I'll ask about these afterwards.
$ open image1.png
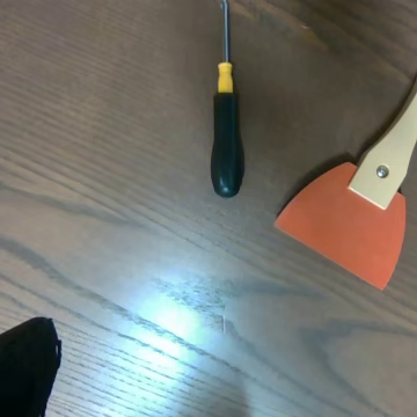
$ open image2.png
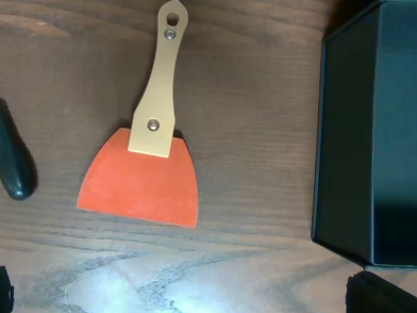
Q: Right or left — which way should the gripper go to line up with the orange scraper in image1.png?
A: right
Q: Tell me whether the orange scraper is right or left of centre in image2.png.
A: left
